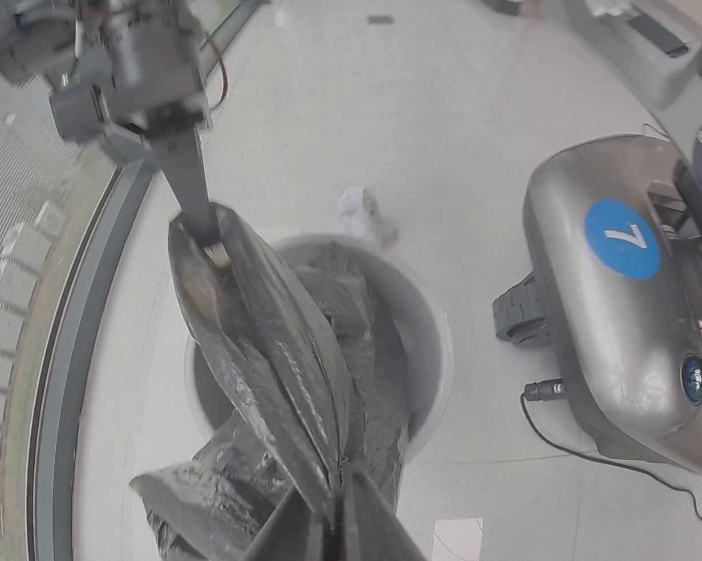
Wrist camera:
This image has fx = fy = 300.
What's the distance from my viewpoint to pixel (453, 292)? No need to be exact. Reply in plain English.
The distance between the lens and pixel (453, 292) is 50 centimetres.

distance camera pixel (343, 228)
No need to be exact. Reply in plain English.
The distance from the camera to pixel (343, 228) is 53 centimetres.

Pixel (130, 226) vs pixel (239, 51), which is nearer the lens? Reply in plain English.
Between pixel (130, 226) and pixel (239, 51), the one that comes first in depth is pixel (130, 226).

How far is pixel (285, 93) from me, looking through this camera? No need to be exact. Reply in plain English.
Pixel (285, 93) sits 80 centimetres from the camera.

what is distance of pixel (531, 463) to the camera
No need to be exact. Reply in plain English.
The estimated depth of pixel (531, 463) from the camera is 37 centimetres.

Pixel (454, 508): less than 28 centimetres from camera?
no

